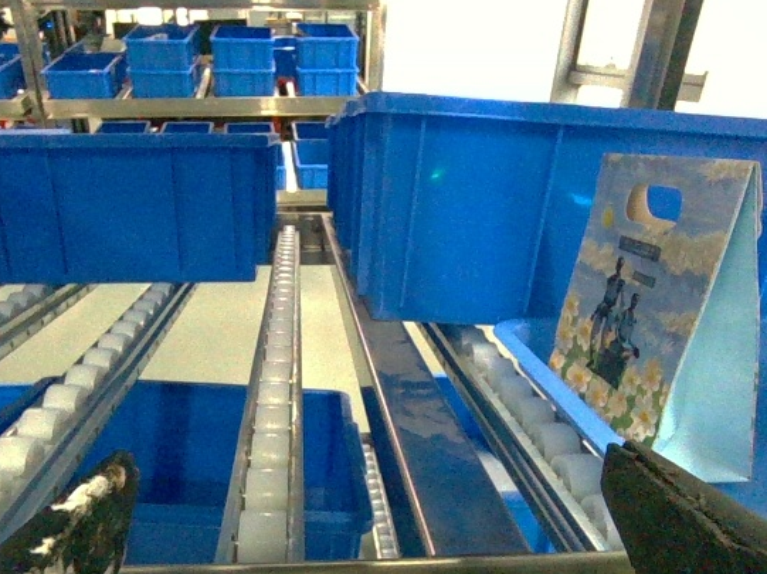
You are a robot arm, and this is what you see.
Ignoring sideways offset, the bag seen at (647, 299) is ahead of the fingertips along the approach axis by 184 millimeters.
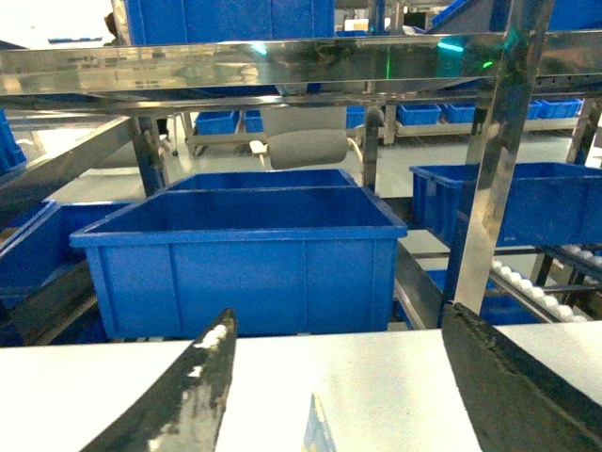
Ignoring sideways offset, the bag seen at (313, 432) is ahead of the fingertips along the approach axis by 69 millimeters.
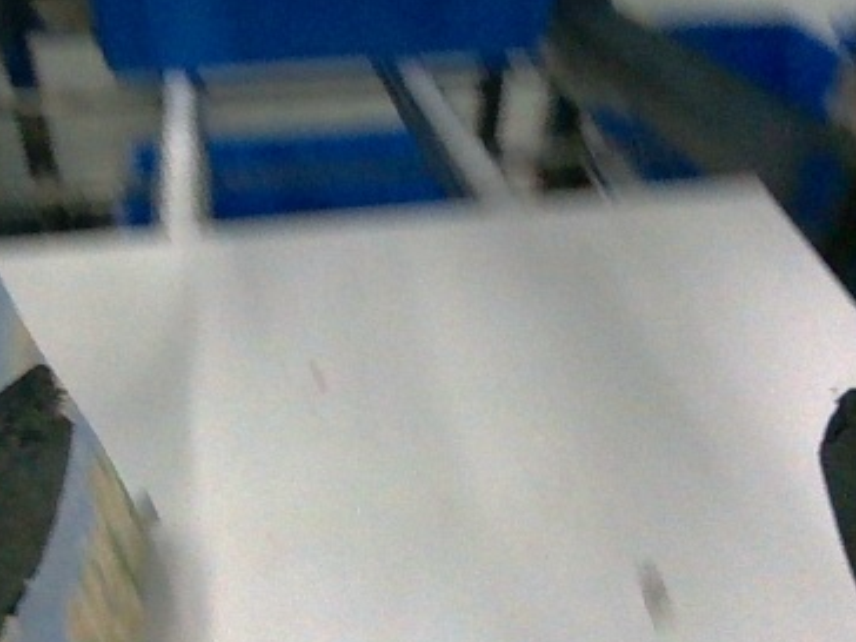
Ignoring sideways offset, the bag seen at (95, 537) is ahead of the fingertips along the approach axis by 127 millimeters.
